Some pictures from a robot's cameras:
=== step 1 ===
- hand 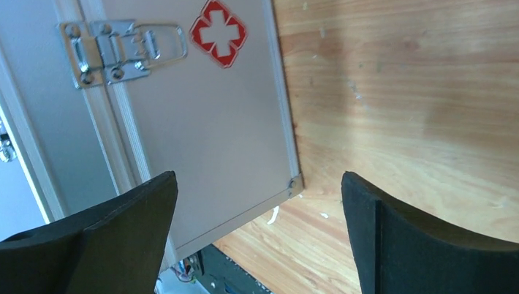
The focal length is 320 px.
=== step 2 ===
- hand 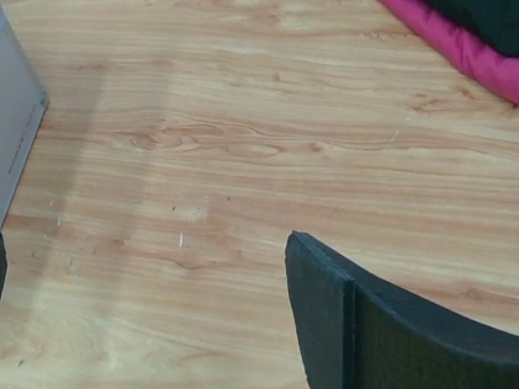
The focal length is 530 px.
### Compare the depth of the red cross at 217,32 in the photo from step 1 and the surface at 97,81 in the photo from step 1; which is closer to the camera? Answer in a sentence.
Measured from the camera, the closer of the red cross at 217,32 in the photo from step 1 and the surface at 97,81 in the photo from step 1 is the surface at 97,81 in the photo from step 1.

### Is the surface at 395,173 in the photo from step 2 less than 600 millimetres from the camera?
Yes

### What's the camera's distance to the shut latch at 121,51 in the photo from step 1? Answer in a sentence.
In camera coordinates, the shut latch at 121,51 in the photo from step 1 has a depth of 163 millimetres.

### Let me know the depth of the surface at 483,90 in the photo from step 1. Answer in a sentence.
Along the camera's viewing axis, the surface at 483,90 in the photo from step 1 is 131 millimetres out.

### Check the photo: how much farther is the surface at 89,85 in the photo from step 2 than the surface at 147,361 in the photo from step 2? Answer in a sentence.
Compared with the surface at 147,361 in the photo from step 2, the surface at 89,85 in the photo from step 2 is farther from the lens by 119 millimetres.

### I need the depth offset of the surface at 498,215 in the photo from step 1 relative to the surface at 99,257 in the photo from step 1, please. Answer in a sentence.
Relative to the camera, the surface at 498,215 in the photo from step 1 is deeper than the surface at 99,257 in the photo from step 1 by 58 millimetres.

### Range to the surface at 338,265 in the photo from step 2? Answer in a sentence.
The surface at 338,265 in the photo from step 2 appears at a camera distance of 117 millimetres.

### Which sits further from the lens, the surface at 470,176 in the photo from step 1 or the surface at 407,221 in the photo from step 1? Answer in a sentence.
Of the pair the surface at 407,221 in the photo from step 1 and the surface at 470,176 in the photo from step 1, the one farther out is the surface at 470,176 in the photo from step 1.

